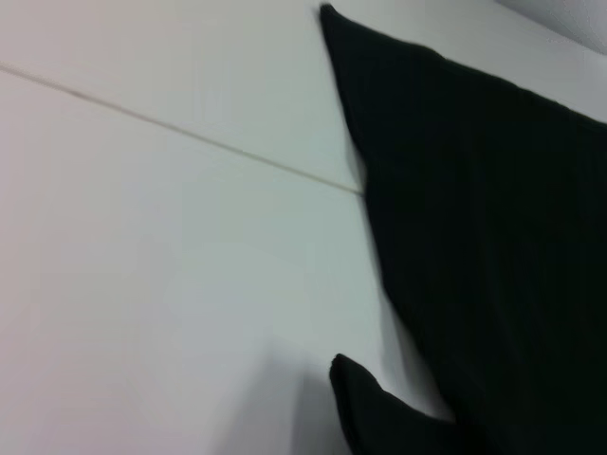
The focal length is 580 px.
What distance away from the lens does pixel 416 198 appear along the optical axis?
1.235ft

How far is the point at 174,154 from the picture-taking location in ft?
1.019

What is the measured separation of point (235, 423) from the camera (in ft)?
0.719

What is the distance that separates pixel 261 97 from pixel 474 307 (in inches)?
7.63

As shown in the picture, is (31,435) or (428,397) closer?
(31,435)

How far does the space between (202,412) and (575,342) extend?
234 millimetres

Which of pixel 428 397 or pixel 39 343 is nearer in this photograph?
pixel 39 343

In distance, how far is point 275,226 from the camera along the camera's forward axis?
12.05 inches

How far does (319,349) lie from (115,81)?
0.194 meters

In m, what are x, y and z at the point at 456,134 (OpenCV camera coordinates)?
(0.128, -0.078, 0.464)

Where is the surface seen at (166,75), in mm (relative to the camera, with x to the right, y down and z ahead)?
(-81, -97, 360)

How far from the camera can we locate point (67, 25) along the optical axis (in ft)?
1.152

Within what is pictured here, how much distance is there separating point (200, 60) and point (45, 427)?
0.270 meters

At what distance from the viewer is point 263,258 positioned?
286mm

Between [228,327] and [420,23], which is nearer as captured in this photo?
[228,327]

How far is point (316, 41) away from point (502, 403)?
33.5 centimetres

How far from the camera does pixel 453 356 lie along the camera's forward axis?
28.8cm

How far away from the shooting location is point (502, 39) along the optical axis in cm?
73.0

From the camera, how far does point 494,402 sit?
10.88 inches

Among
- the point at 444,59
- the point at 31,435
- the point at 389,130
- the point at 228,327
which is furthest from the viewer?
the point at 444,59

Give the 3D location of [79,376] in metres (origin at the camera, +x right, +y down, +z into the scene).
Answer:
(-0.076, 0.051, 0.205)

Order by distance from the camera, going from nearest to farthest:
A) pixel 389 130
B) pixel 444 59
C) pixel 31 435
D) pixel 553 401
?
pixel 31 435 → pixel 553 401 → pixel 389 130 → pixel 444 59

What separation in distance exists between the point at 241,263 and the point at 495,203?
222mm
